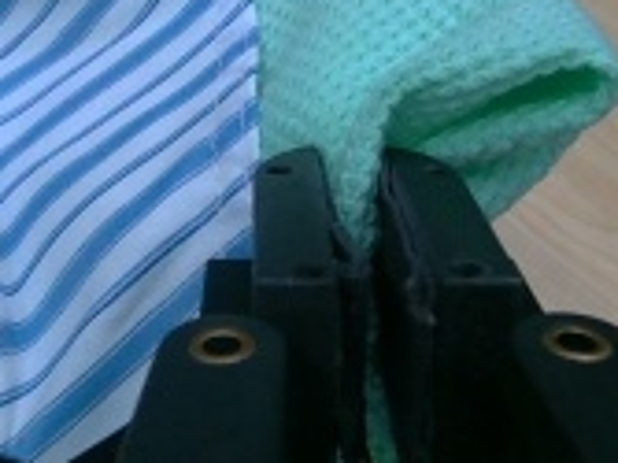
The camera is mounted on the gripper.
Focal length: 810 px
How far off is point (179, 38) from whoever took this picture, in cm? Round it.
Looks like 14 centimeters.
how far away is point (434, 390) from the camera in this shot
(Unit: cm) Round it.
I'd say 8 centimeters.
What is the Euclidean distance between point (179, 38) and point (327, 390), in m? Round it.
About 0.08 meters.
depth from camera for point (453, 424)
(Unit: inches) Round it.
It's 3 inches away.
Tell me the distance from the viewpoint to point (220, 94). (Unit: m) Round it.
Approximately 0.13 meters.
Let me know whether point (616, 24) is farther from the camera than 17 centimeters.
yes
